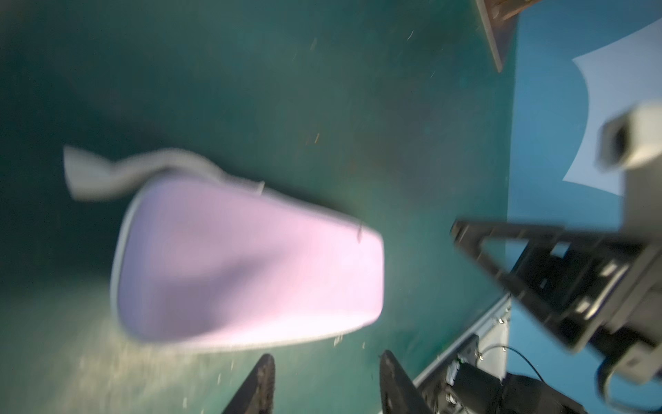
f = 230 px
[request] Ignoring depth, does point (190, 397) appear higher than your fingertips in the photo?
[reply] No.
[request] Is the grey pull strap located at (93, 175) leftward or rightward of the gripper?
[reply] Left.
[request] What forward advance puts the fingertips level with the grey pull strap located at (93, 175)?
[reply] 55 millimetres.
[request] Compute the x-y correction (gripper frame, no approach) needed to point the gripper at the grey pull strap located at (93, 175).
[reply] 121 millimetres to the left / 54 millimetres up.
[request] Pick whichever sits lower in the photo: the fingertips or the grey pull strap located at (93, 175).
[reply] The fingertips.
